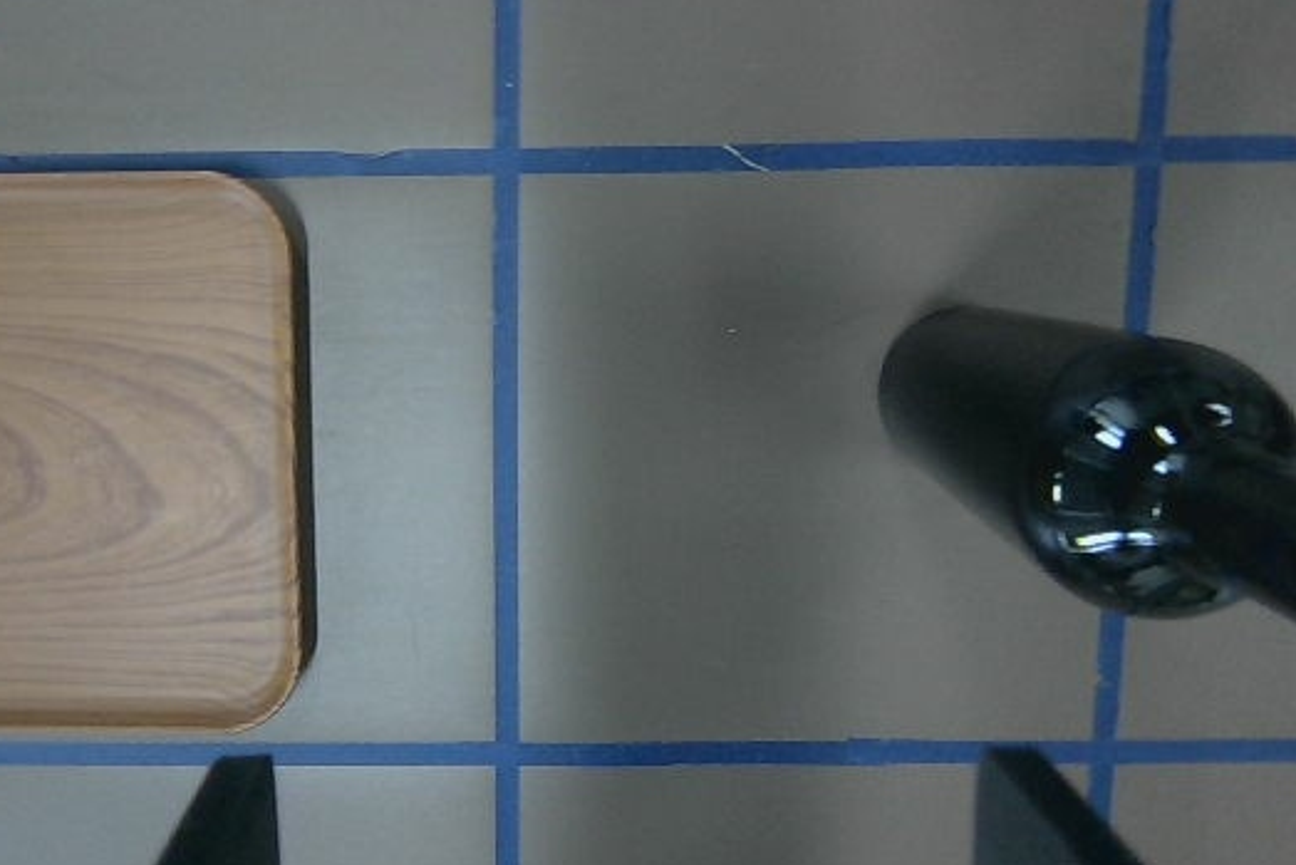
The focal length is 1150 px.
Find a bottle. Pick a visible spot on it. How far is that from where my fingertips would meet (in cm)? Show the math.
Where the fingertips would meet: at (618, 780), depth ~ 16.0 cm
Bottle: at (1143, 462), depth ~ 28.0 cm
Ahead = object depth - fingertip depth = 28.0 - 16.0 = 12.0 cm
Right of the fingertips ~ 13.8 cm
Down from the fingertips ~ -3.5 cm
Distance = sqrt(ahead**2 + right**2 + down**2) = sqrt(12.0**2 + 13.8**2 + (-3.5)**2) = 18.6 cm
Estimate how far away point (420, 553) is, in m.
0.465
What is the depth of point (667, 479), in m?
0.458
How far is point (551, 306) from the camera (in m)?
0.450
